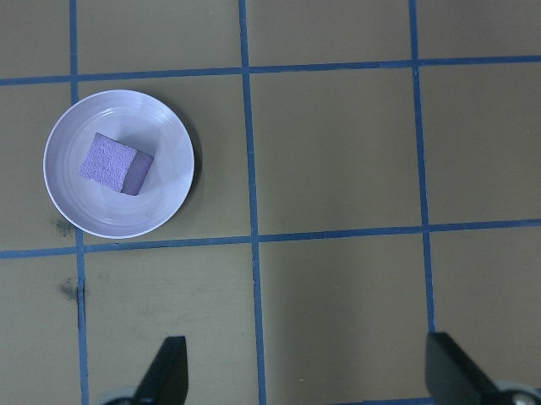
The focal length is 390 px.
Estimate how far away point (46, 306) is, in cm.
52.7
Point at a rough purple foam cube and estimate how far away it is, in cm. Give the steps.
Location: (115, 164)
Edge pixels: (87, 153), (144, 178)
Size in pixels = sqrt((144 - 87)^2 + (178 - 153)^2) = 62 px
True size: about 7.7 cm
Depth = focal length * true size / size in pixels = 390 * 7.7 / 62 = 48.4 cm
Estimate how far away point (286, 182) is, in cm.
54.3
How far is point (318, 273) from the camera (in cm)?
53.8
